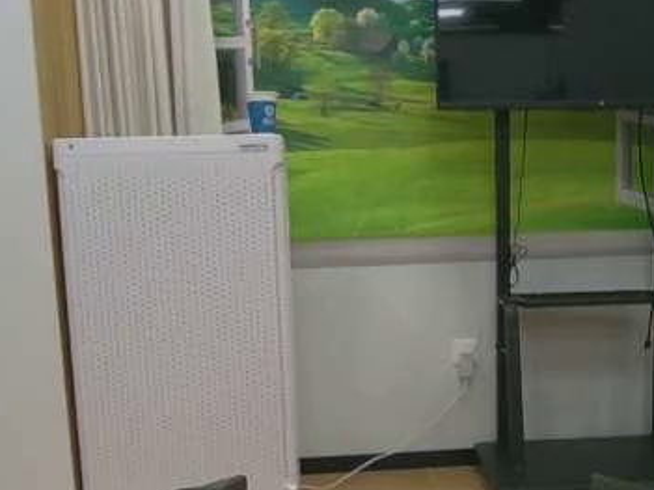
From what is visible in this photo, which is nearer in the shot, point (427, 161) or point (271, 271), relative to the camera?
point (271, 271)

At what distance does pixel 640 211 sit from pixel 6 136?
73.58 inches

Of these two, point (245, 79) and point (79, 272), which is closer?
point (79, 272)

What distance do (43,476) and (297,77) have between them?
1353mm

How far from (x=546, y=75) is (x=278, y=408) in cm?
119.4

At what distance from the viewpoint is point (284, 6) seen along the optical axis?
91.75 inches

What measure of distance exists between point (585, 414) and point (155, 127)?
5.419ft

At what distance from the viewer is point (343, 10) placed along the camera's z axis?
2334 mm

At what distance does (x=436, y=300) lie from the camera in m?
2.368

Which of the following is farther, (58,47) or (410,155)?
(410,155)

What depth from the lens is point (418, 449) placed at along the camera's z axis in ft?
7.829

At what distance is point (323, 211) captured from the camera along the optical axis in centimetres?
235.3

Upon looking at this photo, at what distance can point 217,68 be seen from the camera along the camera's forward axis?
2333 millimetres

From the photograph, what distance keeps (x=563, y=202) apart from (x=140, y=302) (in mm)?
1357

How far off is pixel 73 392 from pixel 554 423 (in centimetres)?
151.6

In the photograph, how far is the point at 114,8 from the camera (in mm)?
2183

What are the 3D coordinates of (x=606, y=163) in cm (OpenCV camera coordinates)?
(90.9, -26.5, 235.6)

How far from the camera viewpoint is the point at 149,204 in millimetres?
1859

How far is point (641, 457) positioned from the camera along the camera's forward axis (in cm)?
211.5

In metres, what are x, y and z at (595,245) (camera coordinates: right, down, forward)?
(0.884, 0.000, 2.364)

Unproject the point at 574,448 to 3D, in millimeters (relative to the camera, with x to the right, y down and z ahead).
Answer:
(796, 650, 2248)
